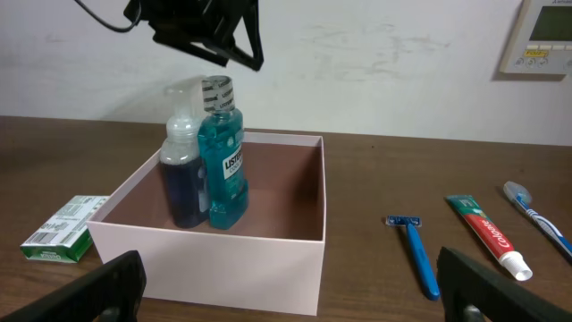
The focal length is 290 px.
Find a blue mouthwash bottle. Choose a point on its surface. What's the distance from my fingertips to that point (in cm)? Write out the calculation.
Where the fingertips would meet: pixel (282, 266), depth: about 9.5 cm
Blue mouthwash bottle: pixel (221, 132), depth: about 30.1 cm
Ahead = object depth - fingertip depth = 30.1 - 9.5 = 20.6 cm
Right of the fingertips: about -6.4 cm
Down from the fingertips: about -6.3 cm
Total distance = sqrt(ahead^2 + right^2 + down^2) = sqrt(20.6^2 + (-6.4)^2 + (-6.3)^2) = 22.5 cm
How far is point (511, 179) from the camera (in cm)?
47.3
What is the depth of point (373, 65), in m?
0.55
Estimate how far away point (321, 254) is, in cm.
21.8
